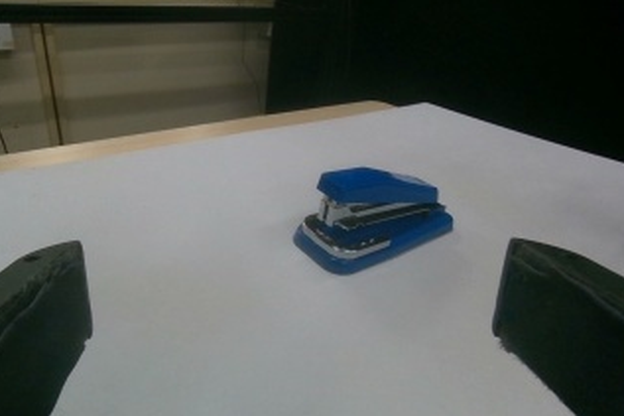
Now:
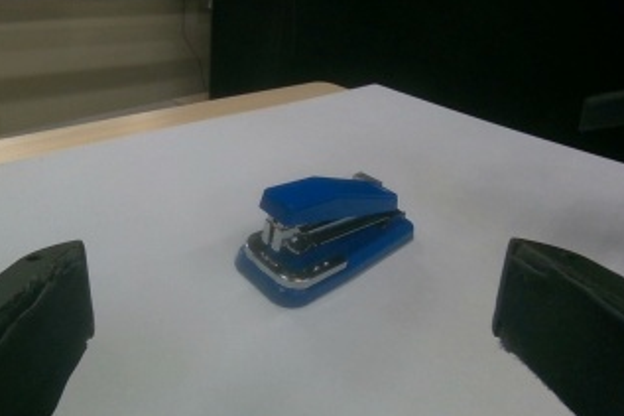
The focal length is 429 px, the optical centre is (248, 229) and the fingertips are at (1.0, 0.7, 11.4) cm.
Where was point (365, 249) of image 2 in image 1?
[407, 233]
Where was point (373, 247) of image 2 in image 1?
[415, 232]
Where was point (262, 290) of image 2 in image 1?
[315, 260]
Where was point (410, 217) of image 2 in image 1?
[450, 211]
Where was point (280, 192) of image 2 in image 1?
[335, 175]
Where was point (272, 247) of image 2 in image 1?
[326, 223]
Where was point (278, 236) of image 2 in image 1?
[331, 213]
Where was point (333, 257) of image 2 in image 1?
[378, 236]
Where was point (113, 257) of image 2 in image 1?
[175, 236]
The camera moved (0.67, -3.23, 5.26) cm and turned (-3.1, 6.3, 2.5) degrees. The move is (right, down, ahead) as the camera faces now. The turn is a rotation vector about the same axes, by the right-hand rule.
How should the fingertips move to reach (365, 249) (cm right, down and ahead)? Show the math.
In image 1: (407, 233)
Lens distortion: small
Without the rotation = (407, 233) rotated by (3.1, -6.3, -2.5) degrees = (355, 204)
Shift in y = 204 - 249 = -45 px
Pixels from centre = 204 - 229 = -25 px
Depth = (focal length · move down - pixels from centre · move ahead) / shift = (429 · (-3.23) - (-25) · 5.26) / (-45) = (-1385.67 - (-131.5)) / (-45) = -1254.17 / (-45) = 27.9 cm
Right of the camera = (x - centre x) · depth / focal length = (365 - 248) · 27.9 / 429 = 7.6 cm
Down from the camera = (y - centre y) · depth / focal length = (249 - 229) · 27.9 / 429 = 1.3 cm
From the fingertips = (right, down, depth) - fingertips = (7.6, 1.3, 27.9) - (1.0, 0.7, 11.4) = (6.6, 0.6, 16.5) cm
Would the fingertips close on that exact spot? no
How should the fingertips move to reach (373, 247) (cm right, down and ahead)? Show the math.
In image 1: (415, 232)
Lens distortion: small
Without the rotation = (415, 232) rotated by (3.1, -6.3, -2.5) degrees = (362, 203)
Shift in y = 203 - 247 = -44 px
Pixels from centre = 203 - 229 = -26 px
Depth = (focal length · move down - pixels from centre · move ahead) / shift = (429 · (-3.23) - (-26) · 5.26) / (-44) = (-1385.67 - (-136.76)) / (-44) = -1248.91 / (-44) = 28.4 cm
Right of the camera = (x - centre x) · depth / focal length = (373 - 248) · 28.4 / 429 = 8.3 cm
Down from the camera = (y - centre y) · depth / focal length = (247 - 229) · 28.4 / 429 = 1.2 cm
From the fingertips = (right, down, depth) - fingertips = (8.3, 1.2, 28.4) - (1.0, 0.7, 11.4) = (7.3, 0.5, 17.0) cm
Would the fingertips close on that exact spot? no
